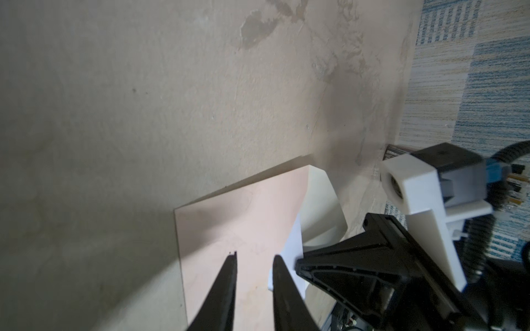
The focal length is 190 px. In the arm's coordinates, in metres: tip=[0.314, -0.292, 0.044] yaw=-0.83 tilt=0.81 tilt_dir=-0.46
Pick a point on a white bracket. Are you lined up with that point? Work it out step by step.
White bracket: pixel (424, 194)
Spot straight below the gripper: (221, 242)
Error right in the picture ≈ 0.098 m
Error up in the picture ≈ 0.024 m
Picture right, in the arm's axes = (cos(yaw), sin(yaw)) = (cos(-0.83), sin(-0.83)) = (0.675, -0.738)
Picture up, in the arm's axes = (-sin(yaw), cos(yaw)) = (0.738, 0.675)
Move = error right × picture right + error up × picture up = 0.098 × (0.675, -0.738) + 0.024 × (0.738, 0.675) = (0.084, -0.056) m
Target = tip + move = (0.314, -0.292) + (0.084, -0.056) = (0.398, -0.348) m
Distance to move = √(0.084² + (-0.056)²) = 0.101 m
Lined up (within 0.02 m)? 0.101 ≥ 0.02, so no
